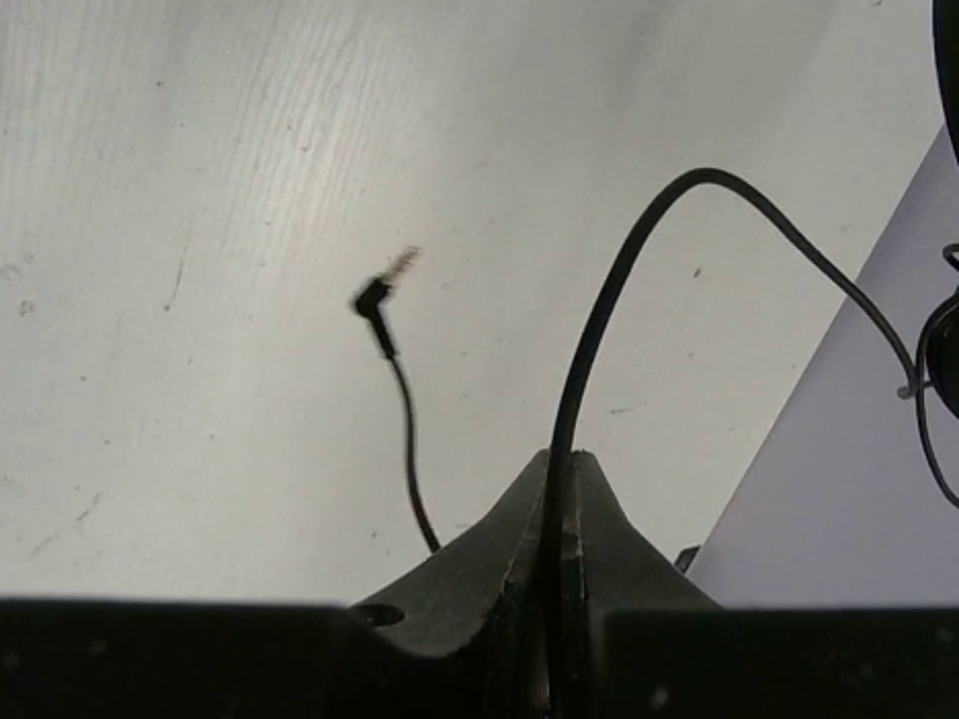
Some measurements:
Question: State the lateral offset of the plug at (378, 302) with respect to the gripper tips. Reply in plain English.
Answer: Close to 10.3 centimetres left.

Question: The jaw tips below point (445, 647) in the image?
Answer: No.

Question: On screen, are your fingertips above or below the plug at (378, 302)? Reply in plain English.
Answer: The fingertips appear below the plug at (378, 302) in the picture.

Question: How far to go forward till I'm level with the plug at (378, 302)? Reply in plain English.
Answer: That'd be 19.3 centimetres.

